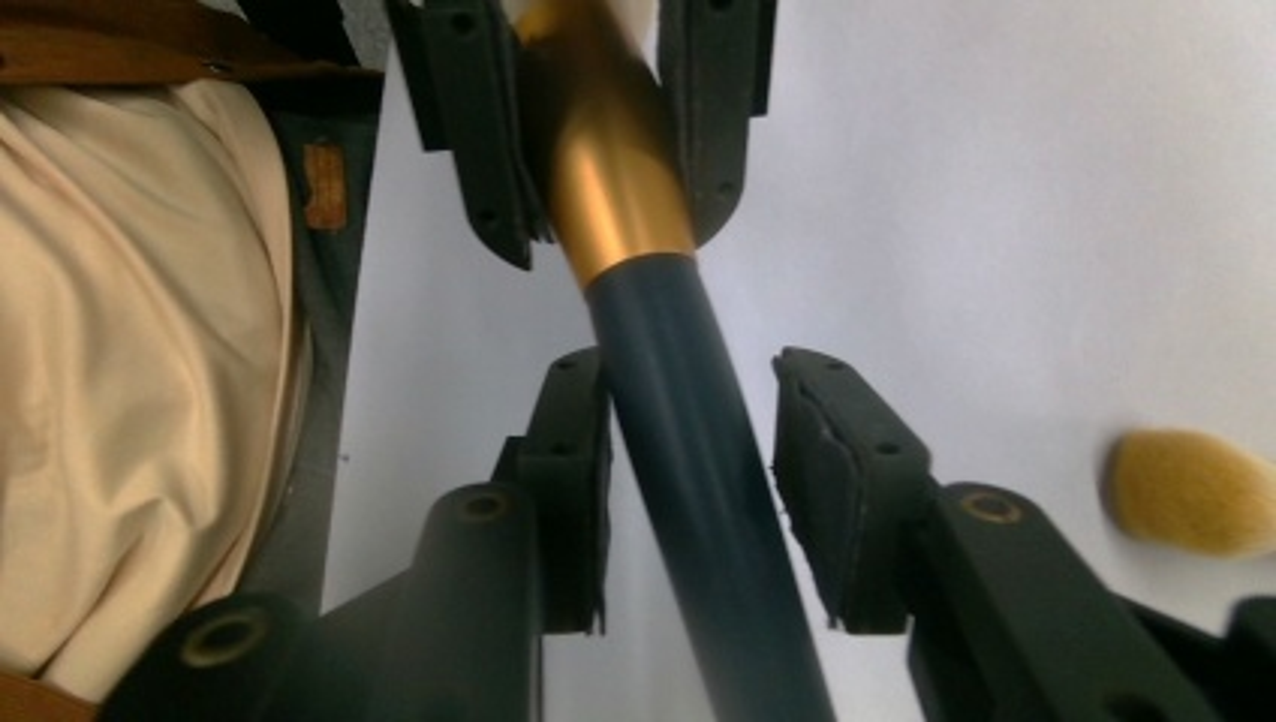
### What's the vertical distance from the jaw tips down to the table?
To bring its tips level with the table, the hand must descend 7.0 centimeters.

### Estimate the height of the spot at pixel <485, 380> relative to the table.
Relative to the table, the height of the spot at pixel <485, 380> is 0.0 centimeters.

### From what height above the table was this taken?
The lens's height over the table is 18.2 centimeters.

